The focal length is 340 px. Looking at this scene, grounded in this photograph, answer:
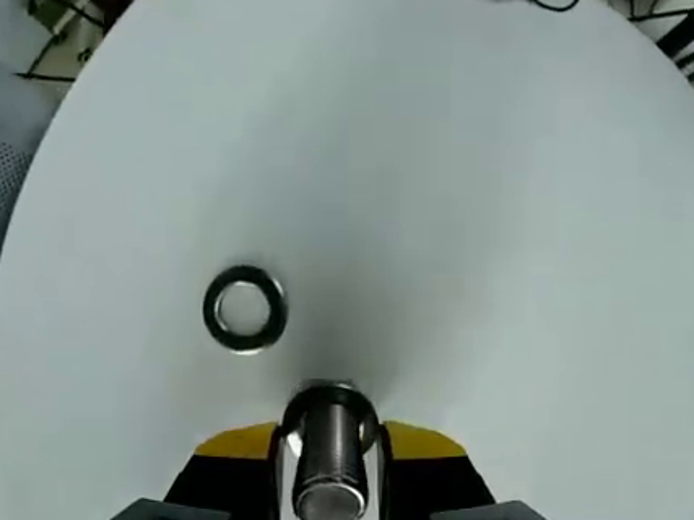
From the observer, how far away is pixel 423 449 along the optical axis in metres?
0.08

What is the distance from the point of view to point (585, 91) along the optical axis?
15.3 cm

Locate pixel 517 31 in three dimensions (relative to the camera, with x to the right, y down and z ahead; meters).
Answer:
(0.104, -0.136, 0.154)

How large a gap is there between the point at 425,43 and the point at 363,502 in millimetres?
192

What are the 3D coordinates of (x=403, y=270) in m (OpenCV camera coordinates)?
(0.023, 0.004, 0.140)

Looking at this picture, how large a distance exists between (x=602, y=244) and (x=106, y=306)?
25.1cm

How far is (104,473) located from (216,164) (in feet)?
0.58

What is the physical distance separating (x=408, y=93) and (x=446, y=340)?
4.42 inches

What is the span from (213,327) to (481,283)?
0.12m

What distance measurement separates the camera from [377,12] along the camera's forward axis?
0.496 ft

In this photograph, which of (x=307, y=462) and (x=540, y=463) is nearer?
(x=307, y=462)

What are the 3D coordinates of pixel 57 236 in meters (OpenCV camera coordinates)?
(-0.154, -0.015, 0.136)

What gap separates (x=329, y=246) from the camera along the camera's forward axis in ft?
0.46

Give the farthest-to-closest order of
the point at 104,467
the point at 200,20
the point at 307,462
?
the point at 200,20 → the point at 104,467 → the point at 307,462

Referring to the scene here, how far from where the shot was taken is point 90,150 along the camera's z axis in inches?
5.54

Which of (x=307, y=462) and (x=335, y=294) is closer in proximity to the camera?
(x=307, y=462)

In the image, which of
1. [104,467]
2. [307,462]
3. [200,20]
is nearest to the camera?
[307,462]

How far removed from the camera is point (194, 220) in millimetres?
139

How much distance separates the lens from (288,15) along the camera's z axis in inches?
5.89

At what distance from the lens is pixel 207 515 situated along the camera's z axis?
0.05 m

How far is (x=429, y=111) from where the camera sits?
0.15 metres

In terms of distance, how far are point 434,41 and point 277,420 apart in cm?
19.9
